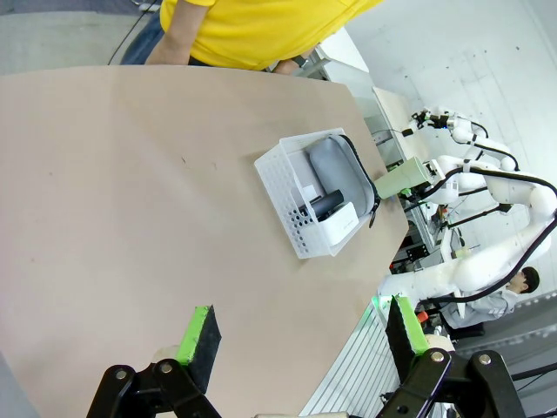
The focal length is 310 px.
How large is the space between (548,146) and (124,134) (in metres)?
3.48

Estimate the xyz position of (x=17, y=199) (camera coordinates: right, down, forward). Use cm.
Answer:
(-27.2, -2.6, 23.7)

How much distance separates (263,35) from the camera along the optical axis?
0.54 m

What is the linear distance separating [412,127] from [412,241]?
87.1 cm

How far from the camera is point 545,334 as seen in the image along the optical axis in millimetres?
2444

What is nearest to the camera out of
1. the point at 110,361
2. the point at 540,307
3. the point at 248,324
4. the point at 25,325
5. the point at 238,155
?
the point at 25,325

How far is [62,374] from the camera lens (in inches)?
8.90

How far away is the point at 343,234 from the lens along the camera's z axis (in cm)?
55.6

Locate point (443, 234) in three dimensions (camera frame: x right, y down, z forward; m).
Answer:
(1.147, 0.070, 2.080)

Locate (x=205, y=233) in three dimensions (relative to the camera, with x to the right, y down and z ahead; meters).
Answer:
(-0.109, 0.012, 0.424)

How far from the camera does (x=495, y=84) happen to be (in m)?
2.38

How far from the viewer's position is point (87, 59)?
3.902 feet

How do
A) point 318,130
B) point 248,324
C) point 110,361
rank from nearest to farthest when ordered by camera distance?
point 110,361
point 248,324
point 318,130

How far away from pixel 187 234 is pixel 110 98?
0.21 metres

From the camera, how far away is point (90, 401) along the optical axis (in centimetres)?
23.8

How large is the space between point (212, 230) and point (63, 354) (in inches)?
10.26

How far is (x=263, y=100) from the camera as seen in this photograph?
63.2cm

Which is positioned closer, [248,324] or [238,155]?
[248,324]

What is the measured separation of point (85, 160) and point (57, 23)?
5.000 feet

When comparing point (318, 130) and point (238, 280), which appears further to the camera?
point (318, 130)

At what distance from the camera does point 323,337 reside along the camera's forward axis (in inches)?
21.88

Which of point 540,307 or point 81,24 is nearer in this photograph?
point 81,24

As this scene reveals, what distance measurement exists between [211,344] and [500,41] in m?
3.49
